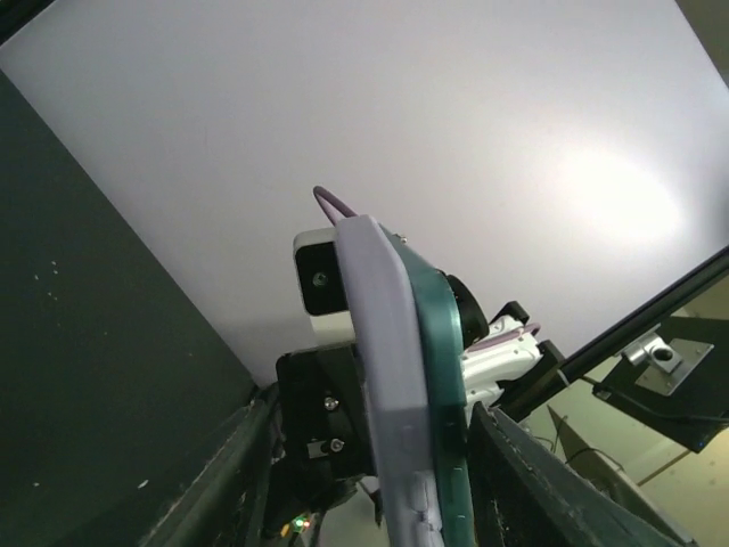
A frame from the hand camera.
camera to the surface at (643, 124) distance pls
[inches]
29.0 inches.
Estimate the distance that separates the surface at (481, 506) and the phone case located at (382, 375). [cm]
That's roughly 3.1 centimetres.
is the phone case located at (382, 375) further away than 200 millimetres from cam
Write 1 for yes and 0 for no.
0
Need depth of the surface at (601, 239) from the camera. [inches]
I'd estimate 30.1 inches.
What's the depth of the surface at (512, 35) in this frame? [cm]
I'd say 71.7 centimetres.
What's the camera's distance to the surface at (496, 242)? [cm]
It's about 76.7 centimetres away.
